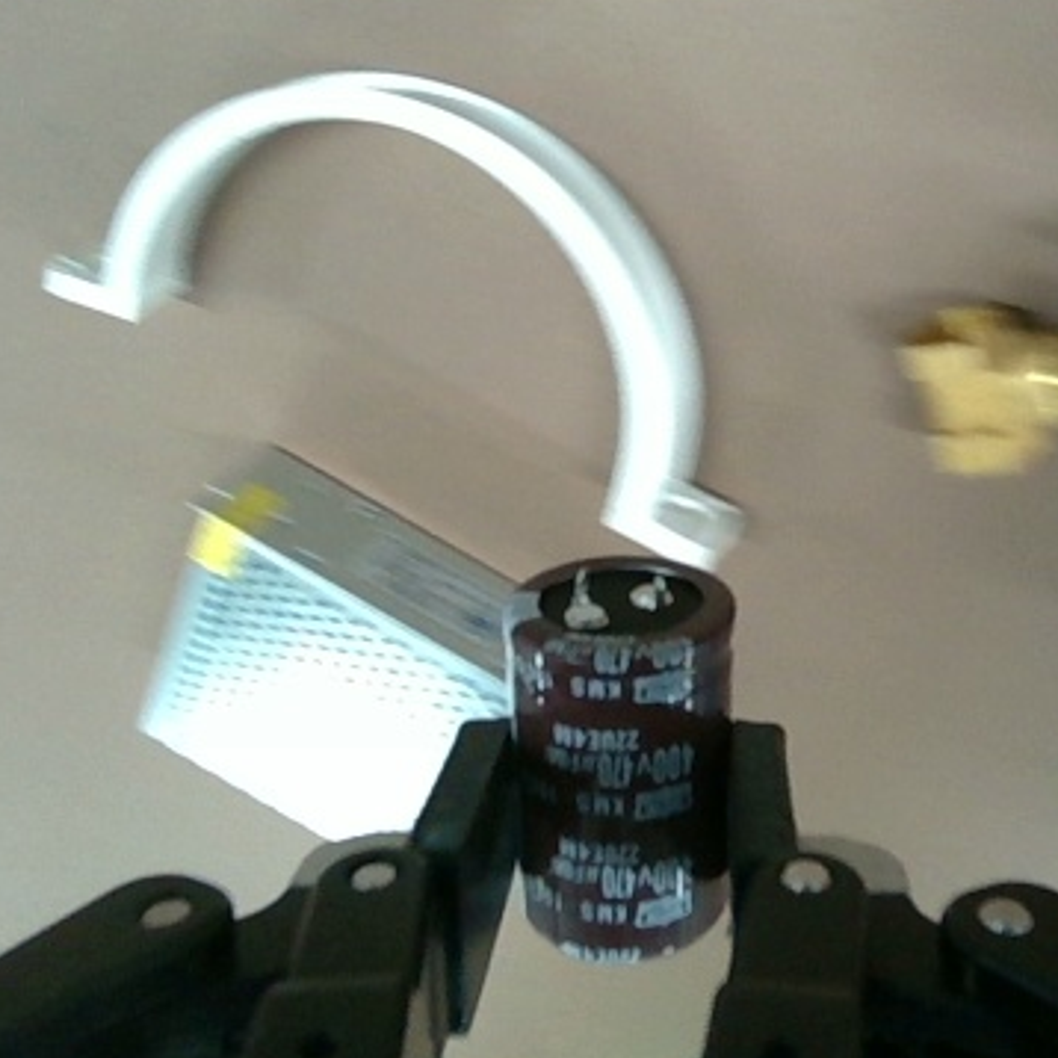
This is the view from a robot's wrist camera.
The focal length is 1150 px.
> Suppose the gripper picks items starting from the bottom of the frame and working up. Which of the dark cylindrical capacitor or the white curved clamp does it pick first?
The dark cylindrical capacitor.
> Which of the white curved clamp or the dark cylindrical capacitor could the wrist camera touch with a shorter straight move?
The dark cylindrical capacitor.
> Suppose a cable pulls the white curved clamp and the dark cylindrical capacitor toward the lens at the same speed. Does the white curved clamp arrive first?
No.
